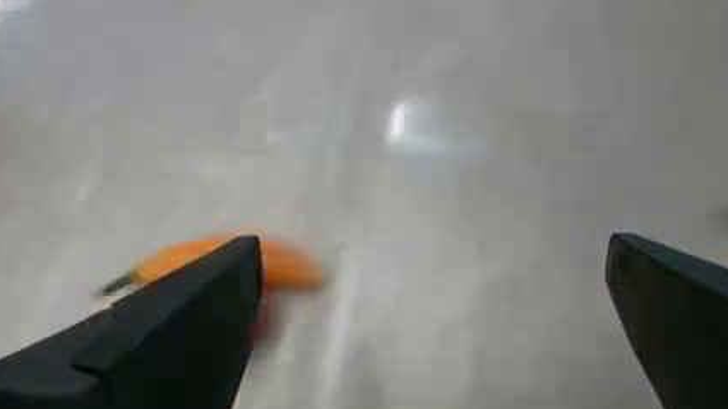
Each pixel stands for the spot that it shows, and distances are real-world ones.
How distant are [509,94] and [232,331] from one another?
0.409 feet

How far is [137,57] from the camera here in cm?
21.6

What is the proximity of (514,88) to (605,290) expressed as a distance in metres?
0.071

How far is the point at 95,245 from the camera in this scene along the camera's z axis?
18.6 cm

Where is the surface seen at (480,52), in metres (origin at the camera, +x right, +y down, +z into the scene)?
(0.041, -0.053, 0.189)

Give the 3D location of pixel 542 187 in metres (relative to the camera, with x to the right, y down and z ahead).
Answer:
(0.054, -0.005, 0.167)

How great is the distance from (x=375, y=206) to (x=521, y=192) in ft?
0.147

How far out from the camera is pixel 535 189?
167 millimetres

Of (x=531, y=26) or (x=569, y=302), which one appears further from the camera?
(x=531, y=26)

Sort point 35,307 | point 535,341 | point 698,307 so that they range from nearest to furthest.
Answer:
point 698,307 → point 535,341 → point 35,307

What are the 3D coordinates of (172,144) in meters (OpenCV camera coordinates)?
(-0.068, -0.021, 0.197)

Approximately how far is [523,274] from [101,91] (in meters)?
0.168

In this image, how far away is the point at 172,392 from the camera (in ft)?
0.253

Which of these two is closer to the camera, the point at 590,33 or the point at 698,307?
the point at 698,307

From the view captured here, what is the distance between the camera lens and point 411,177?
0.175 metres

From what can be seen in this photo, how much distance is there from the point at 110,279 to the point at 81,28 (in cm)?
11.4

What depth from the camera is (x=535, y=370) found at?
147 mm

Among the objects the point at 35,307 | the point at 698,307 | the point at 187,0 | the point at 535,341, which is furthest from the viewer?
the point at 187,0

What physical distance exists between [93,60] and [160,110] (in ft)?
0.140

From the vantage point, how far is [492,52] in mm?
189

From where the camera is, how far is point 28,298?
7.19 inches

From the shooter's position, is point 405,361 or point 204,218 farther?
point 204,218

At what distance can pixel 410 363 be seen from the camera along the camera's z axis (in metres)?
0.154
